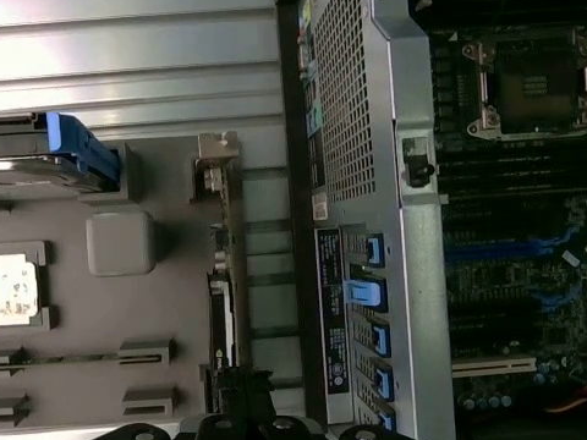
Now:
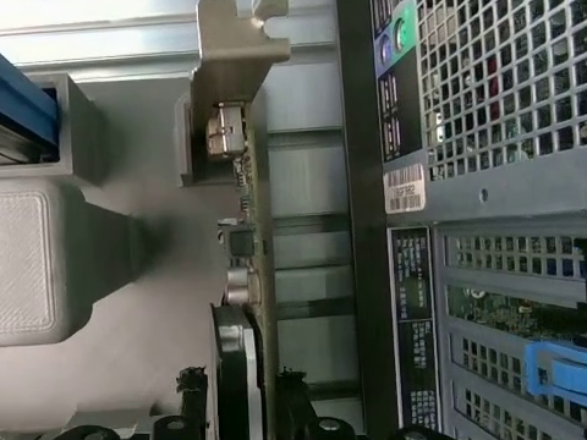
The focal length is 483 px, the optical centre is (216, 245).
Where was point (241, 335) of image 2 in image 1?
[221, 286]
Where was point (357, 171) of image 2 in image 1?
[296, 194]
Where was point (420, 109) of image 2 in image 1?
[323, 162]
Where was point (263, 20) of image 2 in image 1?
[227, 141]
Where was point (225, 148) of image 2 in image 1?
[213, 188]
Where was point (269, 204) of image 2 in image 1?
[242, 215]
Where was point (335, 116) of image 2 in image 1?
[284, 159]
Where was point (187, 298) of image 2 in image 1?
[192, 272]
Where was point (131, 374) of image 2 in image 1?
[157, 320]
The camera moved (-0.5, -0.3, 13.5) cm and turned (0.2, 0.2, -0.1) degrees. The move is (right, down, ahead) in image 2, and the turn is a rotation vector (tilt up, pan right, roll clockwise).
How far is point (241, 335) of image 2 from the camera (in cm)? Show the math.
Match in image 1: (221, 286)
Lens distortion: small
Without the rotation = (221, 286) rotated by (-0.2, -0.2, 0.1) degrees = (219, 288)
Parallax in y = 288 - 335 = -47 px
Pixels from centre = 288 - 245 = 43 px
Depth = (focal length * move down - pixels from centre * move ahead) / parallax = (483 * (-0.3) - 43 * 13.5) / (-47) = (-144.9 - 580.5) / (-47) = -725.4 / (-47) = 15.4 cm
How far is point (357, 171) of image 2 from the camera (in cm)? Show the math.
Match in image 1: (296, 194)
Lens distortion: small
Without the rotation = (296, 194) rotated by (-0.2, -0.2, 0.1) degrees = (294, 196)
Parallax in x = 294 - 357 = -63 px
Pixels from centre = 294 - 216 = 78 px
Depth = (focal length * move right - pixels from centre * move ahead) / parallax = (483 * (-0.5) - 78 * 13.5) / (-63) = (-241.5 - 1053) / (-63) = -1294.5 / (-63) = 20.5 cm
